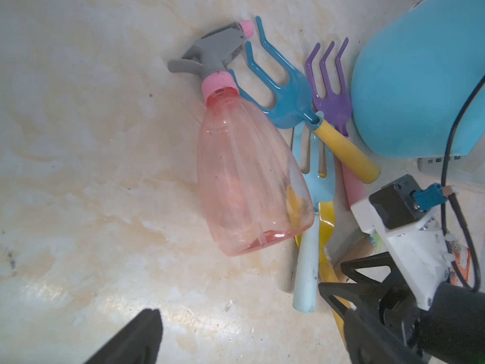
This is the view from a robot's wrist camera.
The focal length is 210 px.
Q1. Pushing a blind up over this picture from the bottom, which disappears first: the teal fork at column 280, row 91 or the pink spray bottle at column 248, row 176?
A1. the pink spray bottle

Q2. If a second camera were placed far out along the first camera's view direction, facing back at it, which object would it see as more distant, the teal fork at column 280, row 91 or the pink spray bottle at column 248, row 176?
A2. the pink spray bottle

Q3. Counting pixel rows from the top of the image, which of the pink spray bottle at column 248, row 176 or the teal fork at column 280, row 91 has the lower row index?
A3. the teal fork

